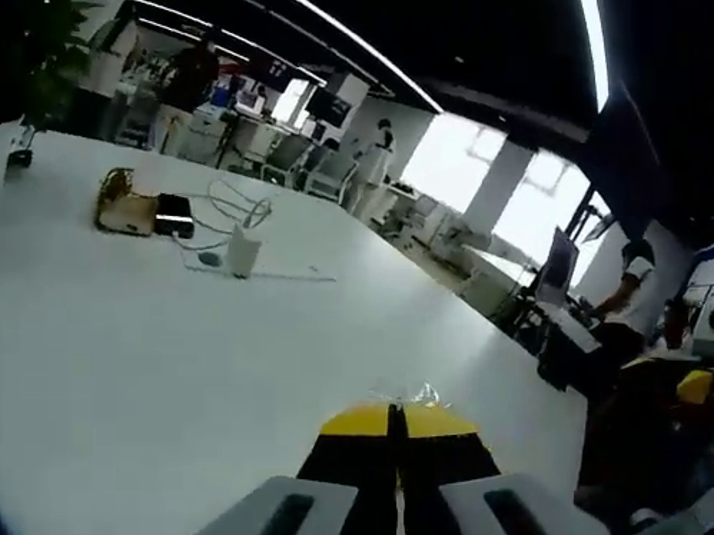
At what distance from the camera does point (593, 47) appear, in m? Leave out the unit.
1.2

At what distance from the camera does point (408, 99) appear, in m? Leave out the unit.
5.9

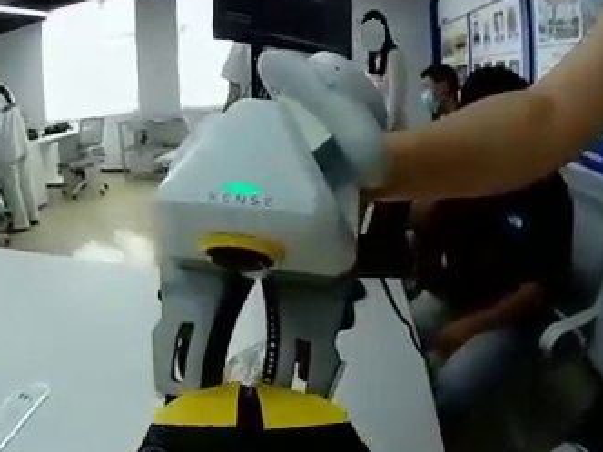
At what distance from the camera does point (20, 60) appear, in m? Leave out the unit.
4.4

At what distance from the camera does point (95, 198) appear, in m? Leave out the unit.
4.0

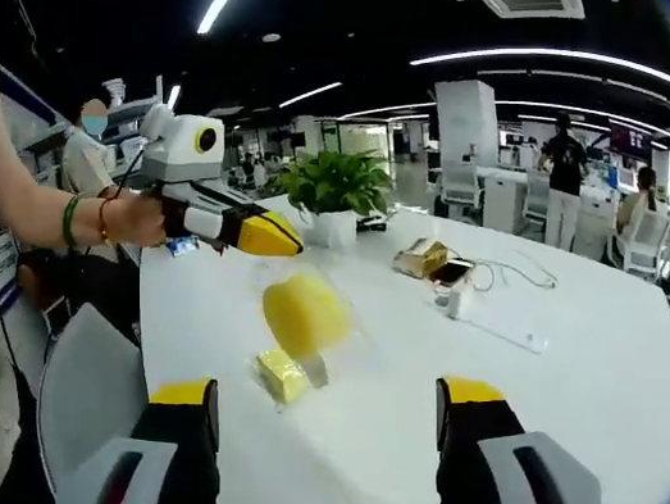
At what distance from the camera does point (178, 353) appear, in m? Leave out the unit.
0.5

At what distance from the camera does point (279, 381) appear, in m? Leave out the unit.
0.4

